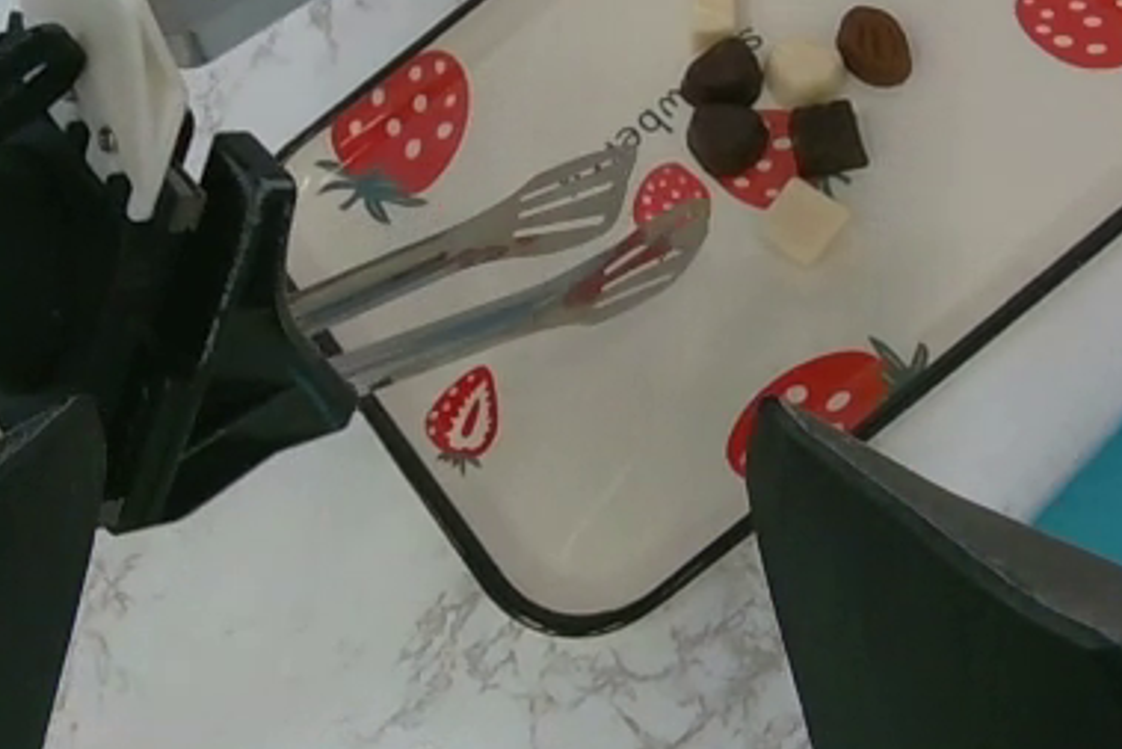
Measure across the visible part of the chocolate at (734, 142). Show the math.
True size ≈ 3.2 cm
Edge pixels: (688, 142), (768, 142)
Size in pixels = 768 − 688 = 80 px
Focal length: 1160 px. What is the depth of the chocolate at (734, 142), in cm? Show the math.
Distance = focal length × true size ÷ size in pixels = 1160 × 3.2 ÷ 80 = 46.4 cm
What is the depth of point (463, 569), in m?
0.449
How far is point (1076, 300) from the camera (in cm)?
41.5
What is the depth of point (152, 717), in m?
0.465
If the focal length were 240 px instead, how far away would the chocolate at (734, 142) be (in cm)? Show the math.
Distance = focal length × true size ÷ size in pixels = 240 × 3.2 ÷ 80 = 9.6 cm
